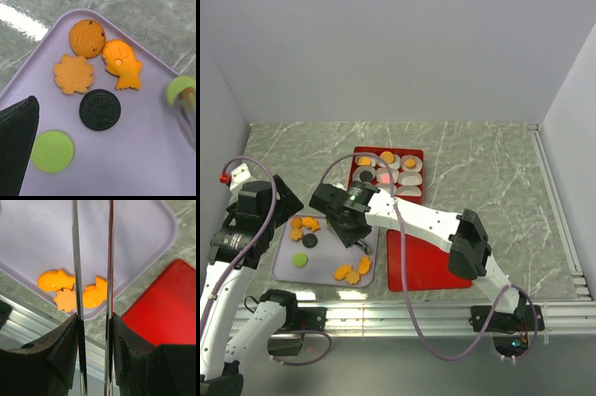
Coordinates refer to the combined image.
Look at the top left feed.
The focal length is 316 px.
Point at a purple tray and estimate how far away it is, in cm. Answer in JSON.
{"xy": [149, 181], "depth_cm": 36.9}
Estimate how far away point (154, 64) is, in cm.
37.7
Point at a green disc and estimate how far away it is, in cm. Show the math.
Location: (52, 152)
Opposite edges: (46, 172), (60, 130)
Size in the image = sqrt((60 - 46)**2 + (172 - 130)**2) = 44 px
Real size ~ 4.5 cm
Distance = focal length * real size / size in the image = 316 * 4.5 / 44 = 32.3 cm
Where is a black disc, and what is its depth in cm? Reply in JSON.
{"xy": [99, 108], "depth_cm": 34.4}
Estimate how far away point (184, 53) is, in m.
0.395
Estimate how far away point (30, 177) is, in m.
0.330
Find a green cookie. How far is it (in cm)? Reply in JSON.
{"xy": [185, 81], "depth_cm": 38.4}
